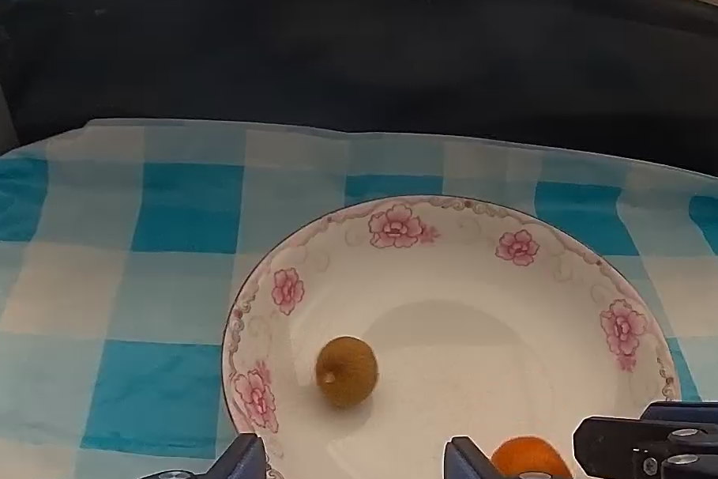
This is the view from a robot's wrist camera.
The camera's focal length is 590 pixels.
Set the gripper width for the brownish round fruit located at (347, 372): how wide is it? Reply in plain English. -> Somewhere near 25 mm.
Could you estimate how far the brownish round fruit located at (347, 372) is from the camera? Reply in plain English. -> It's roughly 228 mm from the lens.
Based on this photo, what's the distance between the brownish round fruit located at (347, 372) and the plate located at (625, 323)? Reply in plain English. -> Roughly 129 mm in a straight line.
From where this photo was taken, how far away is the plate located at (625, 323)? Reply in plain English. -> 250 mm, roughly.
